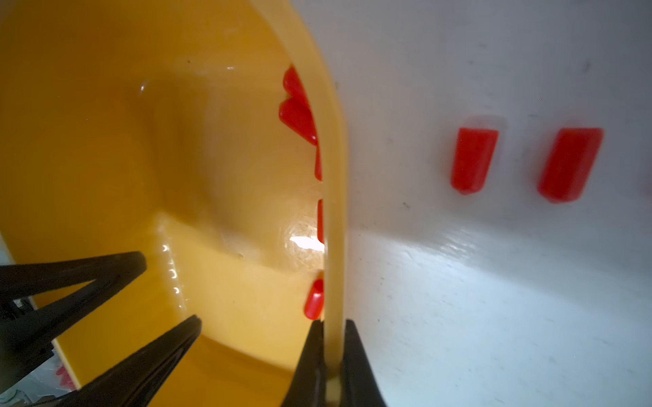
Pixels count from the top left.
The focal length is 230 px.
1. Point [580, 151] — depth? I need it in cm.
About 8 centimetres.
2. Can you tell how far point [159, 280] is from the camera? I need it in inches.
About 7 inches.
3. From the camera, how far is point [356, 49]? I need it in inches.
About 4 inches.
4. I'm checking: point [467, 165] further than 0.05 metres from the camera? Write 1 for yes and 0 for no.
1
